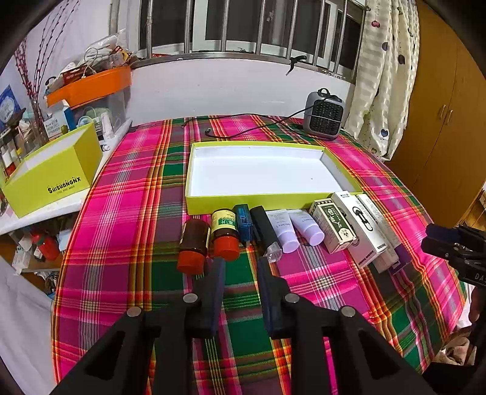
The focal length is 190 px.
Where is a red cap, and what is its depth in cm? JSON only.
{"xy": [225, 247], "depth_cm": 19.0}
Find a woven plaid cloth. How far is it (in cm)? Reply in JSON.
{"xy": [120, 259], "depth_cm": 19.3}
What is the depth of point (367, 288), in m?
0.186
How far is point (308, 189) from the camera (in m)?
0.300
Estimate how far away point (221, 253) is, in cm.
19.0
